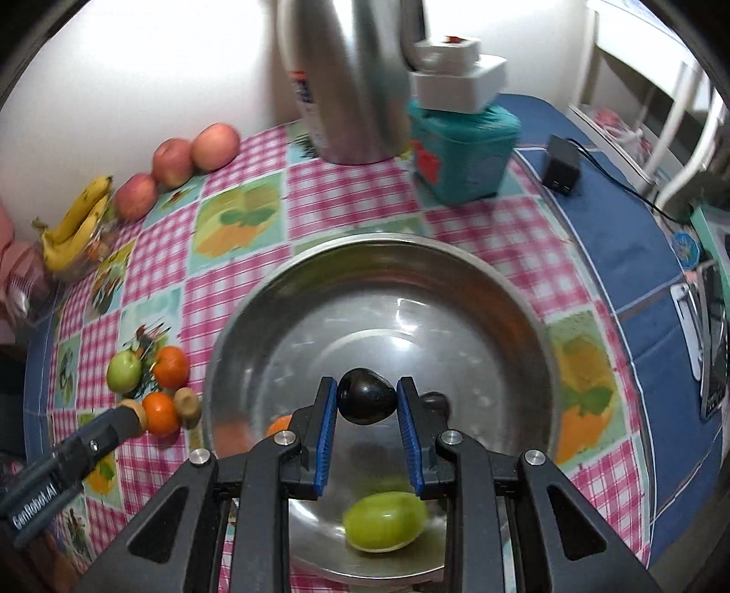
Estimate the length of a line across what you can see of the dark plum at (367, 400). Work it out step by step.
Real span ~ 2.5 cm
Edges: (367, 368), (367, 425)
Span in pixels = 425 - 368 = 57 px
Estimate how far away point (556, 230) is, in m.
0.215
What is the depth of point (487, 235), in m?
0.222
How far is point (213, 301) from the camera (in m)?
0.235
